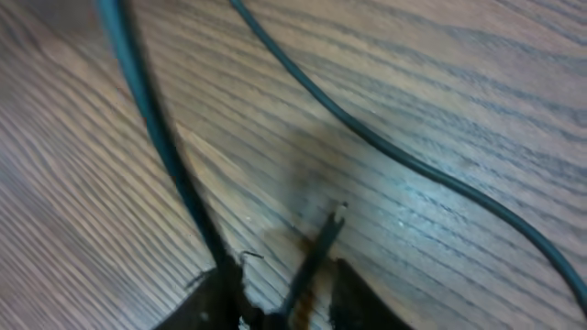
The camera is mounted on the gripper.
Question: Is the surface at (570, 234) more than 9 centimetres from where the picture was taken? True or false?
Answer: true

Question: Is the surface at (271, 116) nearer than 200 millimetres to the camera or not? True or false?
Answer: true

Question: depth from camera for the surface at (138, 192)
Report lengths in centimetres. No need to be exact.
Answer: Approximately 14 centimetres.

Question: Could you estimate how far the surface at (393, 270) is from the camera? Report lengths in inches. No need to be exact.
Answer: The depth is 5 inches.

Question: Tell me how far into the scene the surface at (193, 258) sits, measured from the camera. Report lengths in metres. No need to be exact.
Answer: Somewhere near 0.13 metres.

